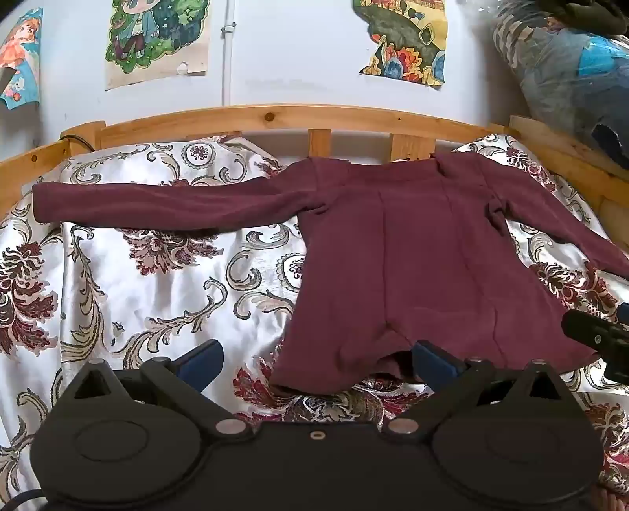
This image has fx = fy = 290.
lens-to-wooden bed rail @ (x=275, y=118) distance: 53 centimeters
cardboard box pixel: No cardboard box visible
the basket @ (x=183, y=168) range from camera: Not in frame
